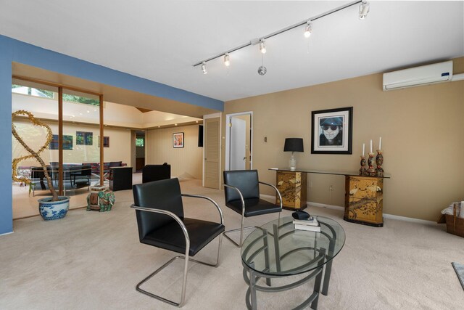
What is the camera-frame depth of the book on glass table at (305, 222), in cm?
182.6
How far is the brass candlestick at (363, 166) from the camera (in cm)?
340.5
